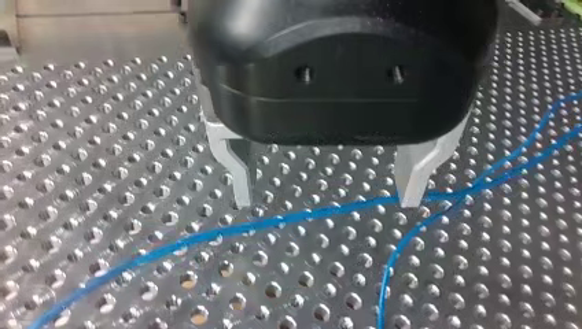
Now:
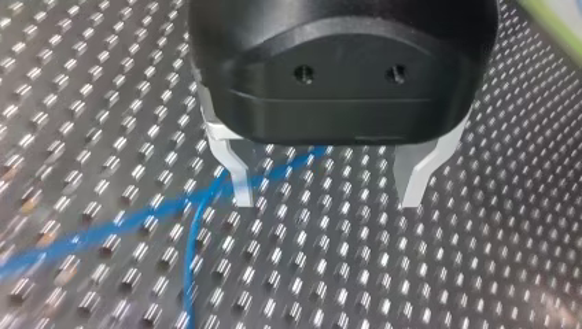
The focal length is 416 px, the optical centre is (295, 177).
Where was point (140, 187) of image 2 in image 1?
[331, 233]
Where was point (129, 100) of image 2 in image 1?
[326, 163]
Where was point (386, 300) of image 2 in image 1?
out of view
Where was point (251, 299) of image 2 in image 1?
out of view
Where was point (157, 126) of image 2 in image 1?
[346, 186]
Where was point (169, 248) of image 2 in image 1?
[354, 291]
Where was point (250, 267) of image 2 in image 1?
[428, 327]
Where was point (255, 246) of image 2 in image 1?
[433, 307]
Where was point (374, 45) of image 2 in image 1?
on the gripper
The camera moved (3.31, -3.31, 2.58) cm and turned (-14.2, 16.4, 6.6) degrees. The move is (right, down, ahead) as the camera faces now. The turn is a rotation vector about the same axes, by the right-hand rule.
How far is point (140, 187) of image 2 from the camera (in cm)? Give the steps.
In image 1: (331, 233)
Lens distortion: small
Without the rotation = (331, 233) rotated by (14.2, -16.4, -6.6) degrees = (211, 131)
Shift in x = 211 − 140 = 71 px
Pixels from centre = 211 − 295 = -84 px
Depth = (focal length × move right − pixels from centre × move ahead) ÷ shift = (416 × 3.31 − (-84) × 2.58) ÷ 71 = (1376.96 − (-216.72)) ÷ 71 = 1593.68 ÷ 71 = 22.4 cm
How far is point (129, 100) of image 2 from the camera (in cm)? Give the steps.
In image 1: (326, 163)
Lens distortion: small
Without the rotation = (326, 163) rotated by (14.2, -16.4, -6.6) degrees = (196, 58)
Shift in x = 196 − 129 = 67 px
Pixels from centre = 196 − 295 = -99 px
Depth = (focal length × move right − pixels from centre × move ahead) ÷ shift = (416 × 3.31 − (-99) × 2.58) ÷ 67 = (1376.96 − (-255.42)) ÷ 67 = 1632.38 ÷ 67 = 24.4 cm
